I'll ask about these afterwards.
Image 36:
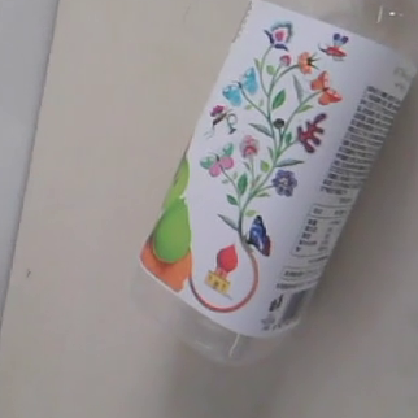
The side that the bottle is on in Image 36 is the right.
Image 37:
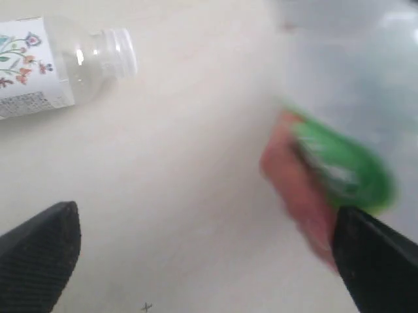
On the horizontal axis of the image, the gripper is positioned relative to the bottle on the right.
